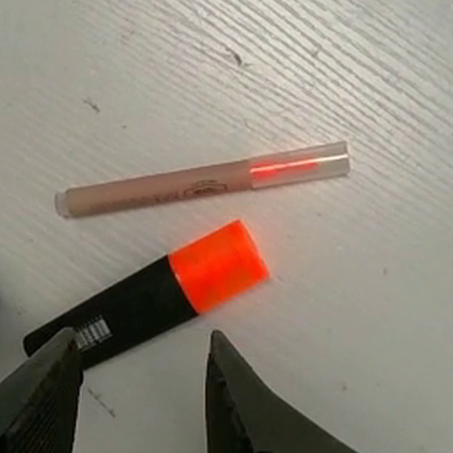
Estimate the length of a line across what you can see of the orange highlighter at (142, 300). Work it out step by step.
True size ≈ 2.6 cm
Opposite edges: (130, 276), (160, 334)
Size in the image = sqrt((160 - 130)^2 + (334 - 276)^2) = 65 px
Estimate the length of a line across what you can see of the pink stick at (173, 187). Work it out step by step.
True size ≈ 12.0 cm
Opposite edges: (55, 207), (348, 158)
Size in the image = sqrt((348 - 55)^2 + (207 - 158)^2) = 297 px
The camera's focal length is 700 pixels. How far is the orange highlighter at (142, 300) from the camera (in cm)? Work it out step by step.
Depth = focal length * true size / size in the image = 700 * 2.6 / 65 = 28.0 cm
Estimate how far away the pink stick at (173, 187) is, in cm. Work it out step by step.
Depth = focal length * true size / size in the image = 700 * 12.0 / 297 = 28.3 cm
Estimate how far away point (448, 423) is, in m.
0.28
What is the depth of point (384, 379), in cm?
28.1
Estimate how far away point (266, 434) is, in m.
0.09
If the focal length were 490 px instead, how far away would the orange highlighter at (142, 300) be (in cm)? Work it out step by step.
Depth = focal length * true size / size in the image = 490 * 2.6 / 65 = 19.6 cm
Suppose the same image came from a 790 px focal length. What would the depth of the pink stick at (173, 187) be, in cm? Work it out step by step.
Depth = focal length * true size / size in the image = 790 * 12.0 / 297 = 31.9 cm
